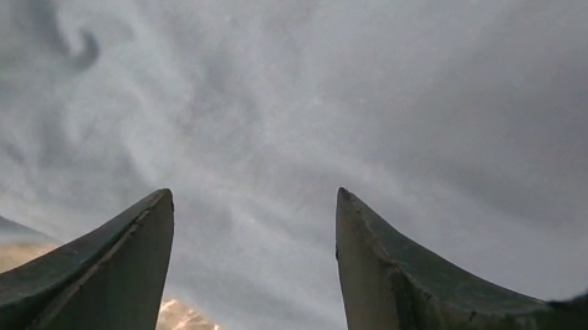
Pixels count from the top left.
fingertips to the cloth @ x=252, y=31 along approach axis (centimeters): 10.6
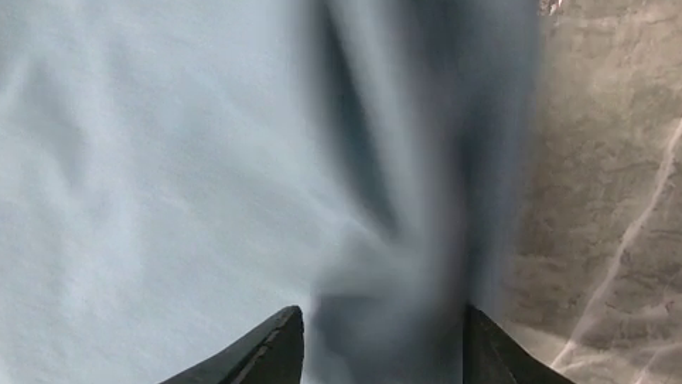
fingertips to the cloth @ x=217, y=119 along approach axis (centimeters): 4.8
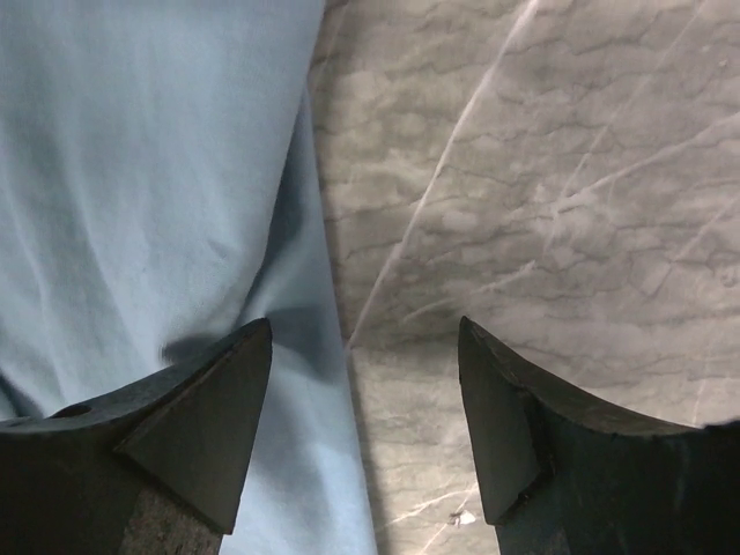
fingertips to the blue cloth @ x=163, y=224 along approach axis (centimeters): 1.1
